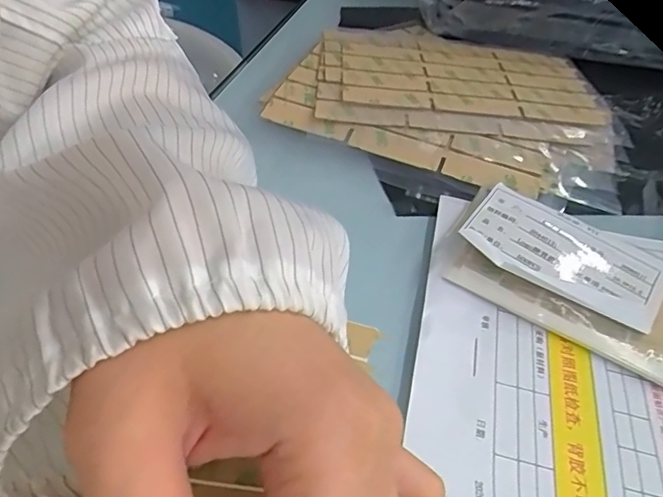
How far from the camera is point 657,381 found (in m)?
0.240

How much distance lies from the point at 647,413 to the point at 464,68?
0.257m

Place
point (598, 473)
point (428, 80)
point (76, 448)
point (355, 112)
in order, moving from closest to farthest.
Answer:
1. point (76, 448)
2. point (598, 473)
3. point (355, 112)
4. point (428, 80)

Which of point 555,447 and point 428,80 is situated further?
point 428,80

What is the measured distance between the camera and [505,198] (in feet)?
0.962

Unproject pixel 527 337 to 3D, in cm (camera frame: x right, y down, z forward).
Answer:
(9.5, 4.3, 25.5)

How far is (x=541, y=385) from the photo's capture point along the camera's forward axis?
23.7cm

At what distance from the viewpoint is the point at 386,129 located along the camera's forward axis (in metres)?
0.338

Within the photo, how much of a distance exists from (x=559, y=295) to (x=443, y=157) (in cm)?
11.6

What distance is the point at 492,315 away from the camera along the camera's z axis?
261 millimetres

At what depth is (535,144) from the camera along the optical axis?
34.1 centimetres

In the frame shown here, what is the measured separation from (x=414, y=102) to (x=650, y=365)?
210 mm

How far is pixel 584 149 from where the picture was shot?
349 millimetres

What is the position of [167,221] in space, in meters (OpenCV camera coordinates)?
(-0.039, -0.007, 0.126)

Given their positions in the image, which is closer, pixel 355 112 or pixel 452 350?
pixel 452 350

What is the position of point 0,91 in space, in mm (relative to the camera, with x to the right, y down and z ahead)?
(-146, -69, 233)

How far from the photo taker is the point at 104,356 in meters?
0.113

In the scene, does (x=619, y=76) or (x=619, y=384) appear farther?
(x=619, y=76)

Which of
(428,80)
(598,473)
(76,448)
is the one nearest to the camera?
(76,448)

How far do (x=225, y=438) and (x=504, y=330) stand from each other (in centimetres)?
17.9

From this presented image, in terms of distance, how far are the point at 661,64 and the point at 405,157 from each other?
0.293m

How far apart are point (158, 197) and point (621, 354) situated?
221 mm

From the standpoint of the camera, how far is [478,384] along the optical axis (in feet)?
0.768
